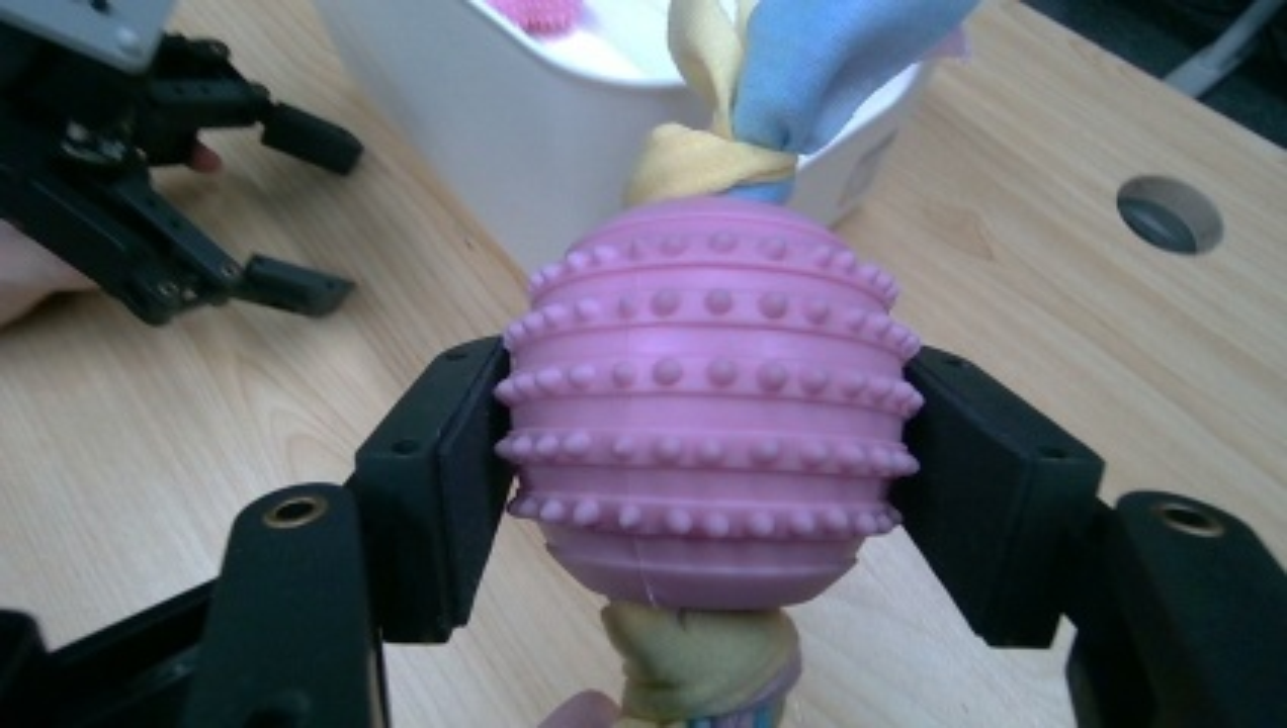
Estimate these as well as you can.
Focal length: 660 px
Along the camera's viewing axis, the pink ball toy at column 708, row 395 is 0.071 meters out.
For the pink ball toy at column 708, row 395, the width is 0.051 meters.
